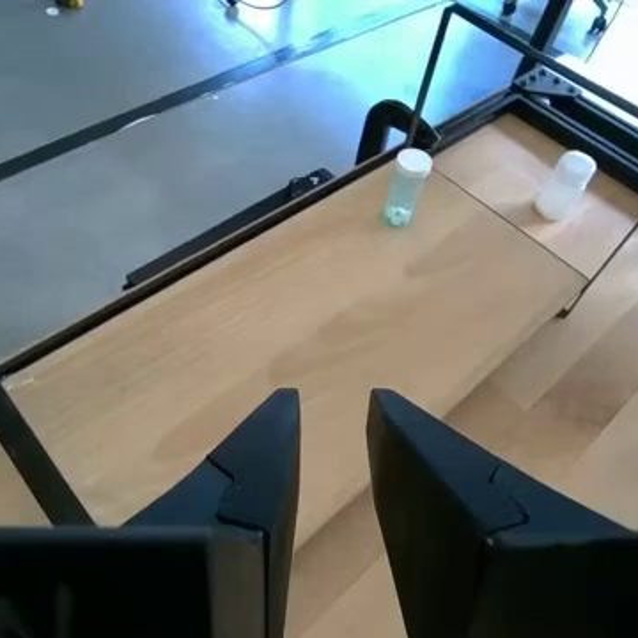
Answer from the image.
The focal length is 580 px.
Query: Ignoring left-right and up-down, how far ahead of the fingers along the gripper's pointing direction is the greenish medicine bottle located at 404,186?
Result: approx. 359mm
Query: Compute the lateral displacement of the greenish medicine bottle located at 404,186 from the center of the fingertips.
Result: right 86mm
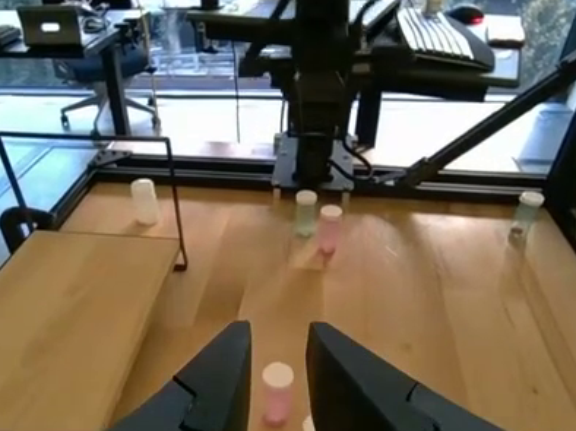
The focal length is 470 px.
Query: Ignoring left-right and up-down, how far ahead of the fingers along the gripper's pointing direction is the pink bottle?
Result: approx. 242mm
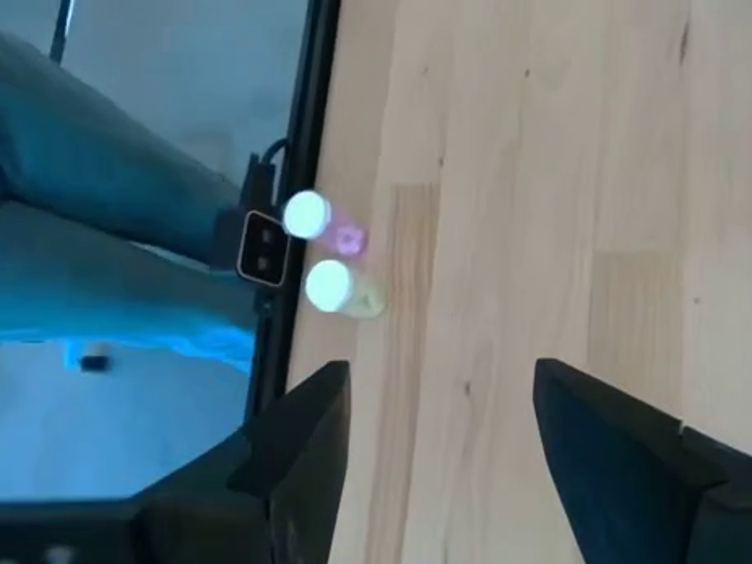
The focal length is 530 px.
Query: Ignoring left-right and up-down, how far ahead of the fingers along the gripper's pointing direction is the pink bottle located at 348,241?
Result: approx. 241mm
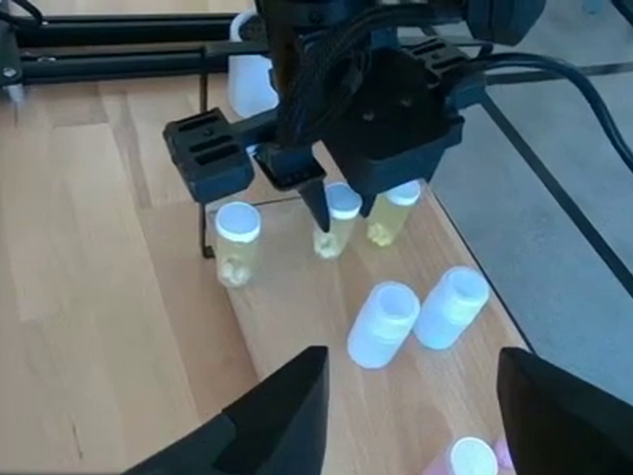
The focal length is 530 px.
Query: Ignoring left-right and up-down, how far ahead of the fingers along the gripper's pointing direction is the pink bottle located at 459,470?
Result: approx. 121mm
